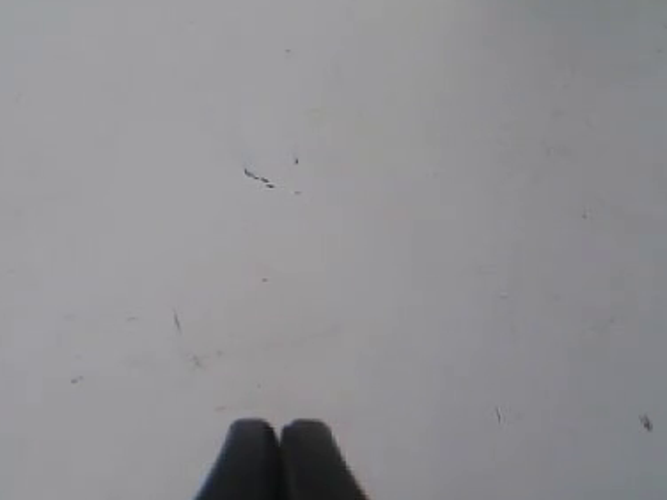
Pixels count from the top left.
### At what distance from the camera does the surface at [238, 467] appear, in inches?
It's 3.9in away.

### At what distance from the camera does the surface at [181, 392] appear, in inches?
It's 9.9in away.

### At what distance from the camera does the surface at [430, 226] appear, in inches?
It's 11.8in away.

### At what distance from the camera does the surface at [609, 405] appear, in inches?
It's 10.0in away.

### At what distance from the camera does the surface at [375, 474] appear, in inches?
It's 9.3in away.

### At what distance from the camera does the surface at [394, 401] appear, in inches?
It's 9.9in away.

